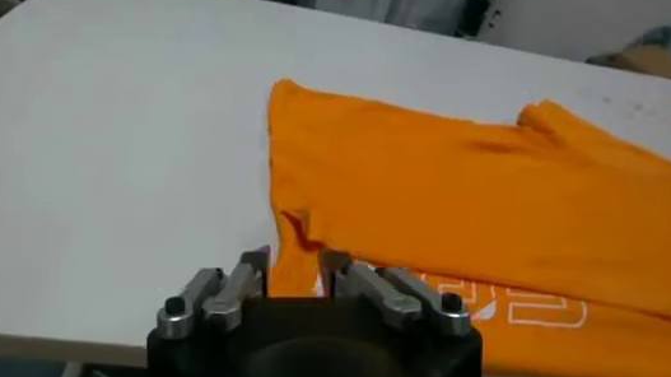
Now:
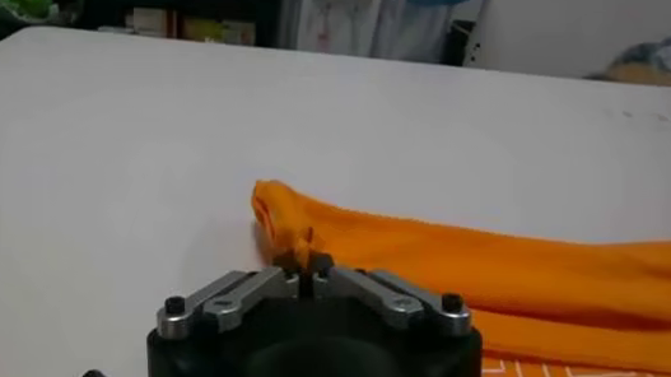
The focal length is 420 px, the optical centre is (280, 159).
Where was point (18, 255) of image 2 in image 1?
[100, 164]
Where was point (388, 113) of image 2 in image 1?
[392, 80]
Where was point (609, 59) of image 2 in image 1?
[628, 39]
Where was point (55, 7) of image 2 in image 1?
out of view
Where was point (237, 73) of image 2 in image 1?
[263, 28]
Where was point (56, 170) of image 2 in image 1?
[118, 102]
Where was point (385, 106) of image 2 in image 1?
[390, 72]
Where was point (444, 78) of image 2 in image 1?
[449, 50]
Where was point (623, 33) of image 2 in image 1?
[647, 14]
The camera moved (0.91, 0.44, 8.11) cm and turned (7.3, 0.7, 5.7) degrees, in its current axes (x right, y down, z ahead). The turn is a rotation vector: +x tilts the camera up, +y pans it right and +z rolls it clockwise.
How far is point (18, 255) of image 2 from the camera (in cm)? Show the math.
Same point in image 1: (100, 164)
Lens distortion: small
With the camera's turn undone = (100, 164) rotated by (-7.3, -0.7, -5.7) degrees = (96, 237)
Disparity in x = 96 - 18 = 78 px
Pixels from centre = 96 - 280 = -184 px
Depth = (focal length * move right - pixels from centre * move ahead) / disparity = (420 * 0.91 - (-184) * 8.11) / 78 = (382.2 - (-1492.24)) / 78 = 1874.44 / 78 = 24.0 cm
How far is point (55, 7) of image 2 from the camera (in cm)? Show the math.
Same point in image 1: out of view, so can't triangulate
Estimated depth ≈ 158.0 cm
